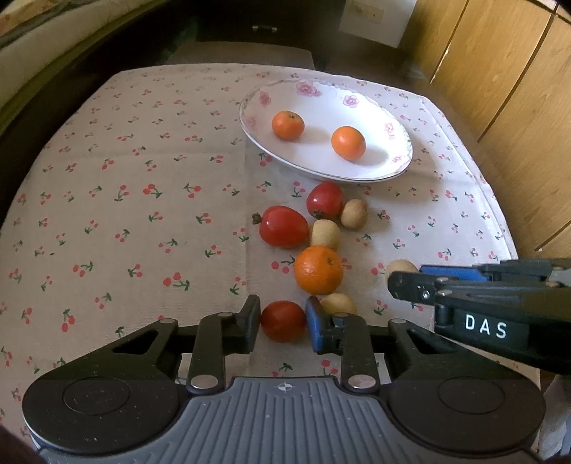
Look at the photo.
How far is the tan fruit near (354, 213) located from the cherry-print cloth near (125, 213)? No need to be exact. 19 cm.
Given the plate near (257, 106) and the loose orange near (317, 269), return the one closer to the camera. The loose orange.
How wide must the gripper open to fit around the larger red tomato near (283, 226)? No need to be exact. 4 cm.
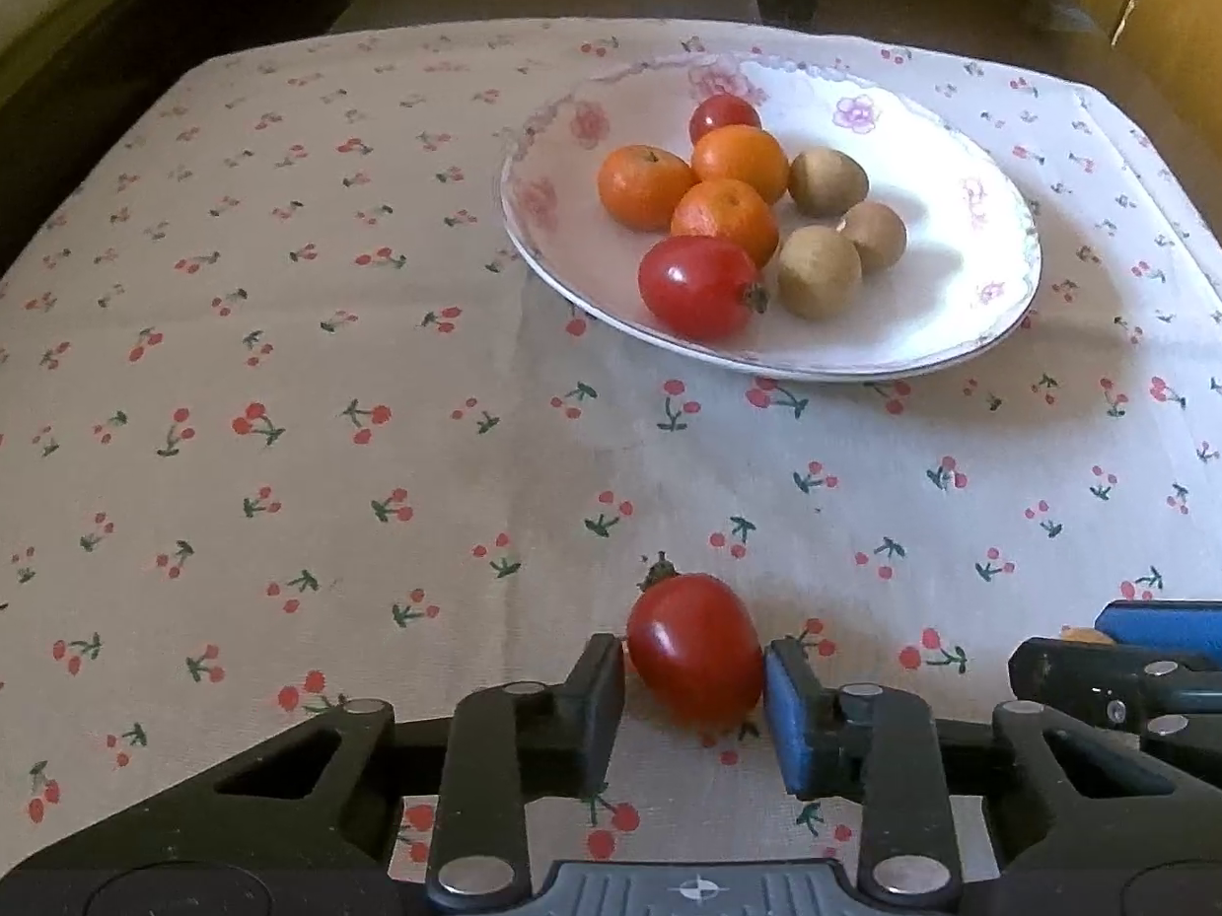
How far is the plate near (997, 295) located from the loose red tomato near (693, 660)? No need to be exact. 16 cm.
Given the plate near (997, 295) and the loose red tomato near (693, 660), return the one closer to the camera. The loose red tomato.
How wide must the gripper open to fit around the loose red tomato near (693, 660)? No need to be exact. 3 cm.
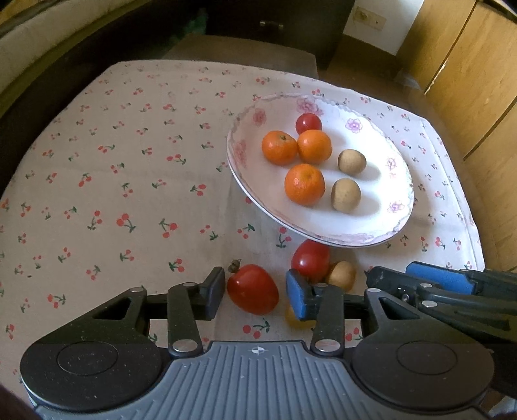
How far is the white flowered plate near (239, 152) located from the large red tomato near (253, 288)? No need to be exact. 11 cm.
Given the large red tomato near (253, 288) and the white flowered plate near (239, 152), return the one closer to the camera. The large red tomato.
How wide must the gripper open to fit around the large red tomato near (253, 288)? No need to be exact. 3 cm.
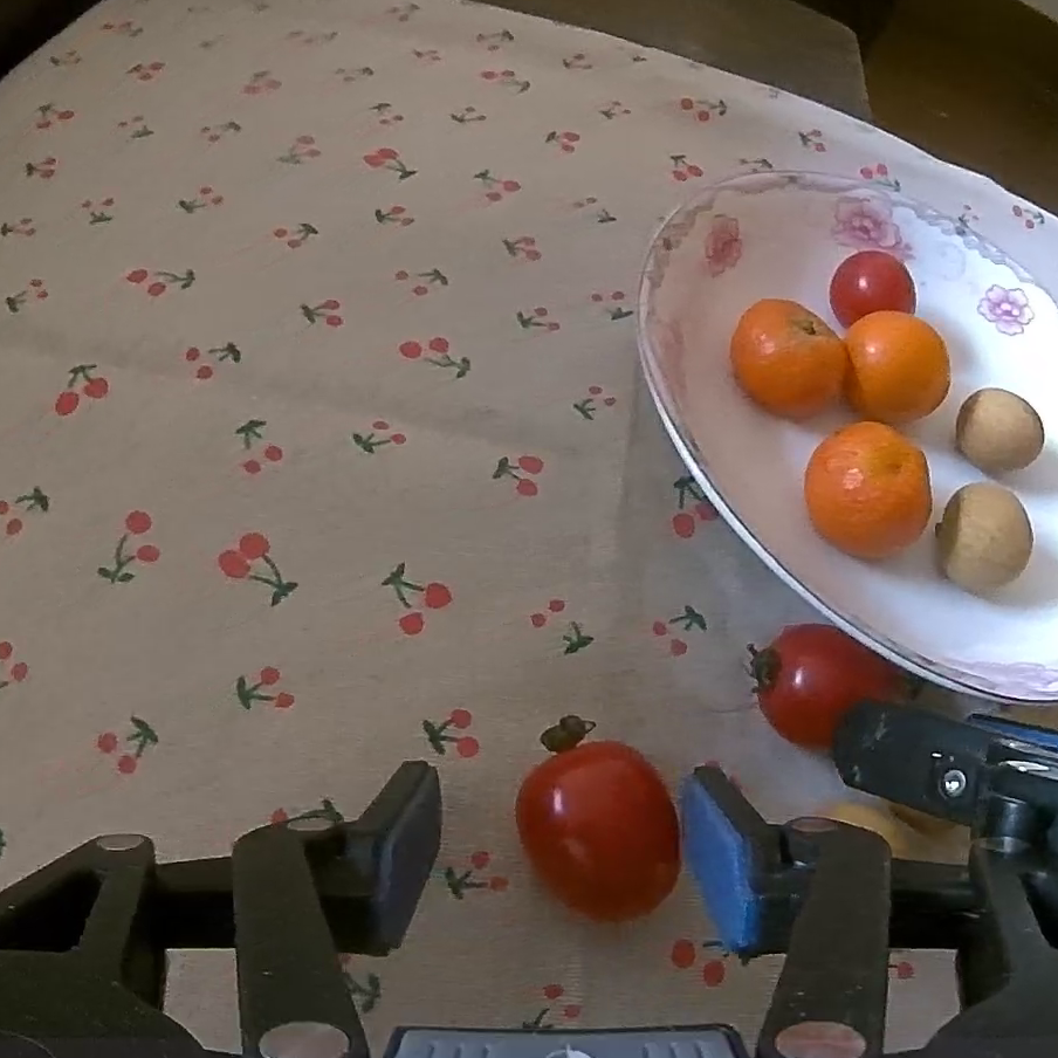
How far is the matt cherry-print cotton tablecloth near (160, 450) located from the tomato near (597, 829)? No need to be exact. 13 cm.
Given the matt cherry-print cotton tablecloth near (160, 450) and the tomato near (597, 829), return the one closer to the camera. The tomato.
How wide must the gripper open to fit around the tomato near (597, 829)? No need to be exact. 3 cm.
